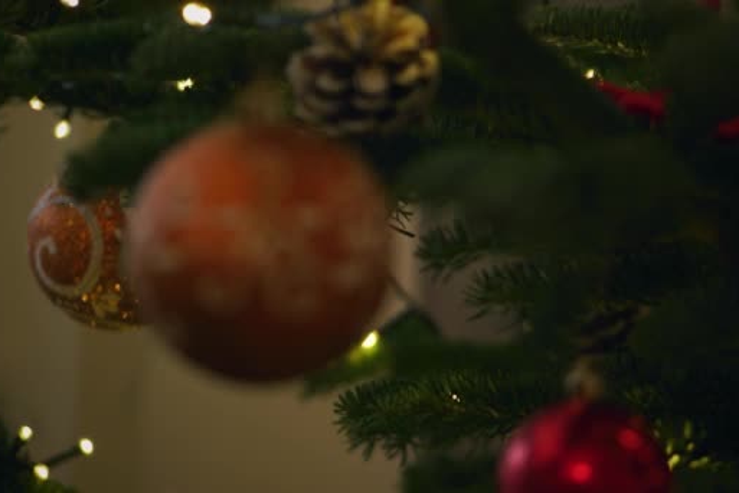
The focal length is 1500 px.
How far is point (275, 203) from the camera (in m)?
0.46
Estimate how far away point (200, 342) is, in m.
0.47
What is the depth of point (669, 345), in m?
0.51
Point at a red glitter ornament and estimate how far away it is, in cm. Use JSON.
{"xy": [261, 248], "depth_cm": 45.8}
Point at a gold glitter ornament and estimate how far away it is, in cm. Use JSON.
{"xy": [82, 258], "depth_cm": 80.0}
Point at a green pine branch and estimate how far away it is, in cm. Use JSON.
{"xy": [437, 411], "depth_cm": 66.1}
